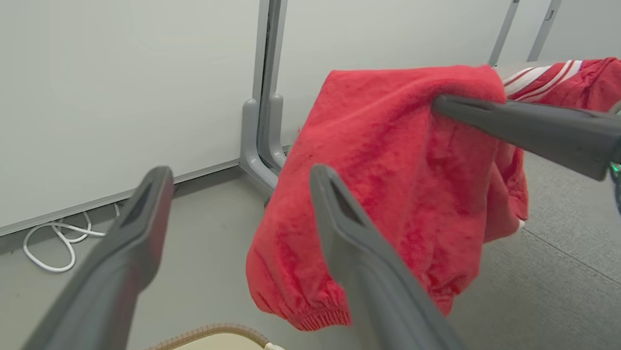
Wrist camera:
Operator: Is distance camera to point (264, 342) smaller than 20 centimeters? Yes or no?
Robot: No
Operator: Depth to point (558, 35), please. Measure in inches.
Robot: Around 53.8 inches
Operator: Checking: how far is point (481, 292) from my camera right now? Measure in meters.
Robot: Around 0.433 meters
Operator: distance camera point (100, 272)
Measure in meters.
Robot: Around 0.067 meters
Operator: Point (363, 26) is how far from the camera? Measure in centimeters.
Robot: Around 97.9 centimeters
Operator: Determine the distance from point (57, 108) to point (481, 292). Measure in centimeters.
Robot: Around 68.4 centimeters
